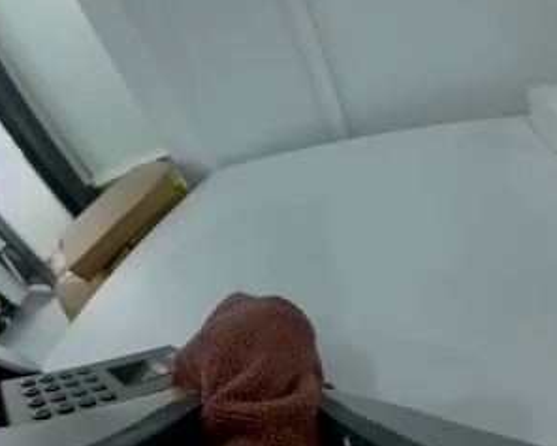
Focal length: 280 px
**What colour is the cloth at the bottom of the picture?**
The cloth is a reddish brown.

**Who's farther from the camera here, the point at (206, 302) or the keys at (68, 386)?**
The point at (206, 302).

**By what amount is the point at (514, 322) deeper than the point at (279, 414)?**
3.0in.

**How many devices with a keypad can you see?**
There is one device with a keypad.

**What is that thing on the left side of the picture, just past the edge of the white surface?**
It is a cardboard box.

